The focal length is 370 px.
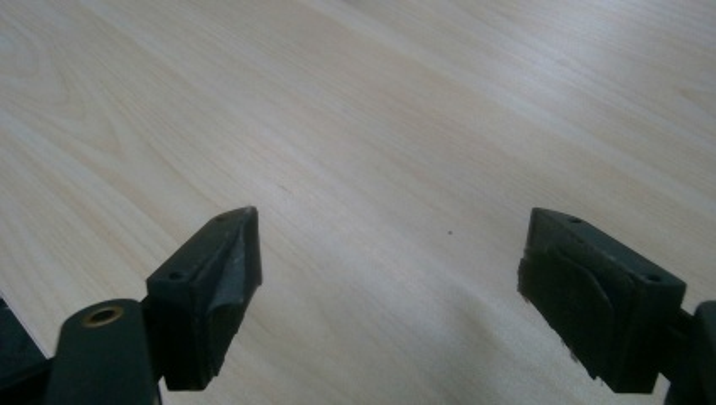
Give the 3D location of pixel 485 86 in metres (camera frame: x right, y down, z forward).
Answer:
(0.063, -0.057, 0.180)

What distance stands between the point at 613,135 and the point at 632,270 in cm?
12.7

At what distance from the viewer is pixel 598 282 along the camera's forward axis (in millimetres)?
72

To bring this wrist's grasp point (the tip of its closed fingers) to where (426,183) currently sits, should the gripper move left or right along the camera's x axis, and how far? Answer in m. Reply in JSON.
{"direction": "right", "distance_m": 0.020}

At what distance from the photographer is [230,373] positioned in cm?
12.0

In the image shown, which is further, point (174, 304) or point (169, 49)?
point (169, 49)

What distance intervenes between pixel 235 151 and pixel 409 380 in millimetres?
116

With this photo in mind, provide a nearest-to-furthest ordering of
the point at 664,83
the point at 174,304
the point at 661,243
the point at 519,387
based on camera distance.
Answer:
the point at 174,304 < the point at 519,387 < the point at 661,243 < the point at 664,83

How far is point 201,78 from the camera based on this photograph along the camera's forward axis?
0.603 feet

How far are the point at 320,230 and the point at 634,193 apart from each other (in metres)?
0.130

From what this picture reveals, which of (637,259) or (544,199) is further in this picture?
(544,199)

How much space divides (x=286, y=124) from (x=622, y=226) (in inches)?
5.79

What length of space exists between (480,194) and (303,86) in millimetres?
98

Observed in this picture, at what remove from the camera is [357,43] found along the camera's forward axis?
0.195 m

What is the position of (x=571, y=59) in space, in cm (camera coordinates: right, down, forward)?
(11.1, -7.4, 18.8)

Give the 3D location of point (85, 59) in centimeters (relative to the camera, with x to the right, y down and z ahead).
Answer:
(-14.3, -7.5, 19.1)

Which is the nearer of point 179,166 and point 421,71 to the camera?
point 179,166

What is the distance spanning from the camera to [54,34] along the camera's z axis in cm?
20.1

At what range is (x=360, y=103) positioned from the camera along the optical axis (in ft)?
0.573

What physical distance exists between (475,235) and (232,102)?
5.00 inches

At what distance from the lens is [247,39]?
0.197m

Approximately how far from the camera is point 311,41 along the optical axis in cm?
19.6

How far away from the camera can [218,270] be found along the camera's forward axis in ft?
0.236

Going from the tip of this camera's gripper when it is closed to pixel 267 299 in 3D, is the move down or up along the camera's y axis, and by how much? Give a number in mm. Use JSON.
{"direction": "down", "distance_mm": 28}

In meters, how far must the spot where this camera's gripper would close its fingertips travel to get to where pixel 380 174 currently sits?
0.047

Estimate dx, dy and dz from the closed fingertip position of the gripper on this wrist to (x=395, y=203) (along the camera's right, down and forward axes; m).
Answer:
(0.007, -0.006, 0.037)

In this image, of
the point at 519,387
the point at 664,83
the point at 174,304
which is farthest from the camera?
the point at 664,83
